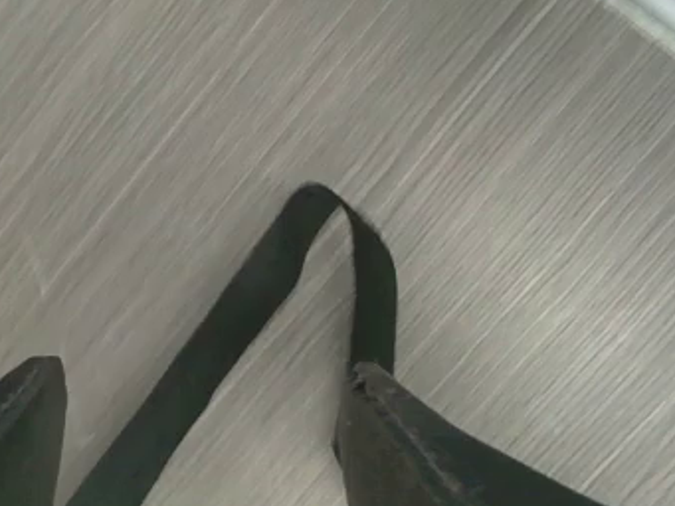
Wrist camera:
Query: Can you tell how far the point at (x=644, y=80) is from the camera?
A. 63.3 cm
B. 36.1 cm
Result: B
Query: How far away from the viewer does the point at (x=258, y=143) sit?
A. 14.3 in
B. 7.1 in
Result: A
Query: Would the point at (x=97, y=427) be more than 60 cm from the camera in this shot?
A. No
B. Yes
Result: A
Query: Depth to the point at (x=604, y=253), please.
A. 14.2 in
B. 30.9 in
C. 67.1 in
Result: A
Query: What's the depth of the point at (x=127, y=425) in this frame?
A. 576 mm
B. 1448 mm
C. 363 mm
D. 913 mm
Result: C
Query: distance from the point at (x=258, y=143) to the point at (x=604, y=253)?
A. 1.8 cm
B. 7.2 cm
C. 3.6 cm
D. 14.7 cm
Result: D
